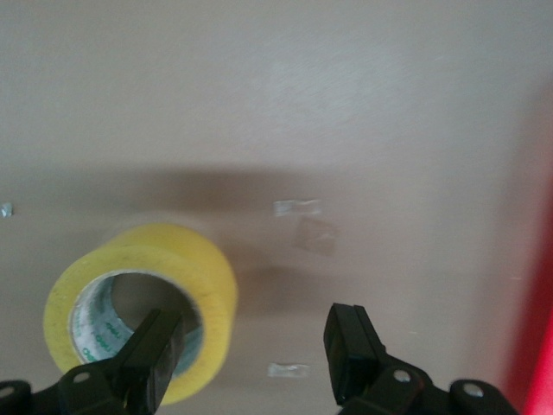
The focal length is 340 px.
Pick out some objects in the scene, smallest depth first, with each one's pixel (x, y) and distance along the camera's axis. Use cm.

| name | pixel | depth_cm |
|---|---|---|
| yellow tape roll | [82, 324] | 20.2 |
| clear tape piece | [6, 209] | 23.0 |
| clear tape piece | [292, 207] | 23.3 |
| clear tape piece | [274, 369] | 26.0 |

